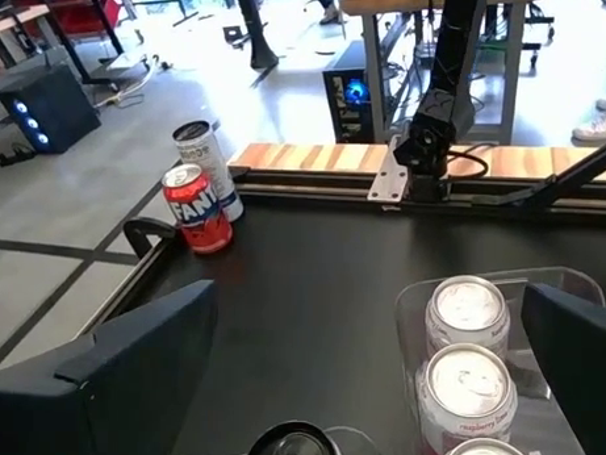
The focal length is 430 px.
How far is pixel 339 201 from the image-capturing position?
68.9 centimetres

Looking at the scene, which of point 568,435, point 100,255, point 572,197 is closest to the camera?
point 568,435

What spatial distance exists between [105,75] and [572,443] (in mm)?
4518

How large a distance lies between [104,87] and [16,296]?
9.023 feet

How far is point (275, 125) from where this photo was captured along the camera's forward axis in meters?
2.853

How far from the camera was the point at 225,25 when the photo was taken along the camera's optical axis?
176.95 inches

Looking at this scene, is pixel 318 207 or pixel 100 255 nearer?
pixel 318 207

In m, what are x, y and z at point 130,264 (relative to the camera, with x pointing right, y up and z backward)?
(-0.798, -0.175, -2.033)

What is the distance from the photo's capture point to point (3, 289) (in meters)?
2.060

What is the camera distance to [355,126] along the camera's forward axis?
7.173 ft

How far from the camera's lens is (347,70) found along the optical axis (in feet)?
6.594

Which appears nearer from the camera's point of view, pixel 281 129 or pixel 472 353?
pixel 472 353

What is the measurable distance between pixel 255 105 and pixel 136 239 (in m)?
2.644

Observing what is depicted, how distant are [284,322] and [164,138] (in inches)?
111.16

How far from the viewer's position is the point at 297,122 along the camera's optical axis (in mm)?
2829

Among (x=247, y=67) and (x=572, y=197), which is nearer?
(x=572, y=197)

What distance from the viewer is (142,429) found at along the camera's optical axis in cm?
7.5

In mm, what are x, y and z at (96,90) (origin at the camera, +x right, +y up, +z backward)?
(-1929, 1289, -4119)

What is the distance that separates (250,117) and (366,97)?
1.189m

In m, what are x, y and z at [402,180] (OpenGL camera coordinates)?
(0.160, 0.074, -0.672)

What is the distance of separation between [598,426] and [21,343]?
2.095 m

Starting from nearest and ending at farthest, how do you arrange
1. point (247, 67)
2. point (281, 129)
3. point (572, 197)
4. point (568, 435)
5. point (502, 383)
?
point (502, 383) < point (568, 435) < point (572, 197) < point (281, 129) < point (247, 67)

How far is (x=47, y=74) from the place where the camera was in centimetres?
300.8
